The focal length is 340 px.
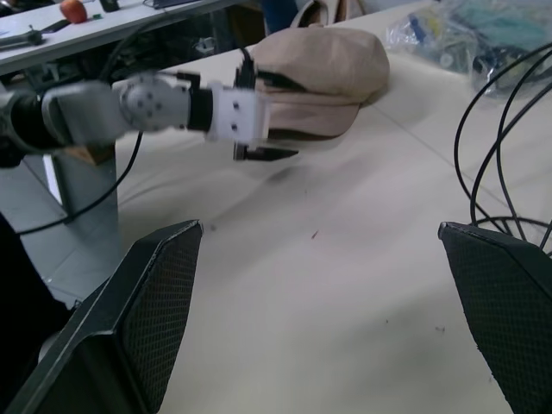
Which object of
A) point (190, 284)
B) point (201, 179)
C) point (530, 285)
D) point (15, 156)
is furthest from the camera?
point (201, 179)

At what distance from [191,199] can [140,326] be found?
35.4 centimetres

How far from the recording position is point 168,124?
0.34 meters

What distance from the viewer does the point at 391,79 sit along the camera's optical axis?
1.785 ft

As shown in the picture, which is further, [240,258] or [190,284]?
[240,258]

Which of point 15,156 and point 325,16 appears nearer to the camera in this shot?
point 15,156

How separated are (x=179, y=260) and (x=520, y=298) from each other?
0.242 feet

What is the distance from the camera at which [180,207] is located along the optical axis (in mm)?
401

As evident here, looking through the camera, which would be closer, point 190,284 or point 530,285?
point 530,285

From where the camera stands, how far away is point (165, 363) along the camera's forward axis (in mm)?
72

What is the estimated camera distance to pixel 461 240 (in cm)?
9.1

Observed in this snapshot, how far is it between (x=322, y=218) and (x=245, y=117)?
130mm

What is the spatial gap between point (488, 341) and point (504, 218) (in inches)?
11.09

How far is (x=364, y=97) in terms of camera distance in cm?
49.5

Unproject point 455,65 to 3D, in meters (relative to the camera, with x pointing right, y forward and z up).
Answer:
(0.282, 0.516, 0.216)

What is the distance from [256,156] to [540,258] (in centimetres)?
34.6

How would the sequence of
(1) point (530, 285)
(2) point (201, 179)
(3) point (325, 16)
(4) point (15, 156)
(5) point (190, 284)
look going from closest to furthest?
1. (1) point (530, 285)
2. (5) point (190, 284)
3. (4) point (15, 156)
4. (2) point (201, 179)
5. (3) point (325, 16)

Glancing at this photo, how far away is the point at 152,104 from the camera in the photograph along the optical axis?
0.32m

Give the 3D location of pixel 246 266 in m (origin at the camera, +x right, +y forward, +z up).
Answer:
(-0.024, 0.327, -0.058)

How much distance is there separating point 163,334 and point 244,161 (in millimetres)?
383

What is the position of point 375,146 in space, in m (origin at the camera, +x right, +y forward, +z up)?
(0.132, 0.432, 0.077)

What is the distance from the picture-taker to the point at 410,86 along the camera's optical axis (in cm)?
52.1

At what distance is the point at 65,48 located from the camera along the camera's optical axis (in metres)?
1.03
